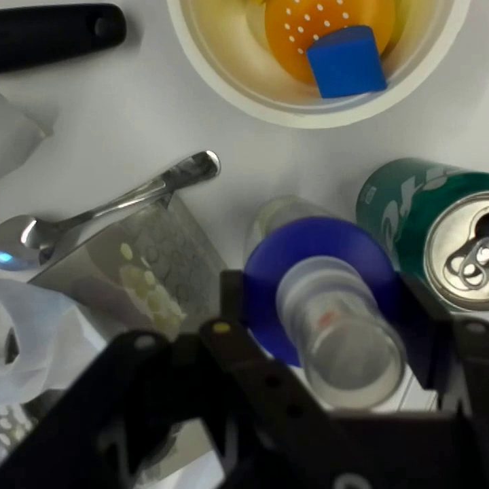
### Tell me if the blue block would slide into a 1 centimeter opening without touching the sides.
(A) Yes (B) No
B

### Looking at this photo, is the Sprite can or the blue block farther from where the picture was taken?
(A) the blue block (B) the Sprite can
A

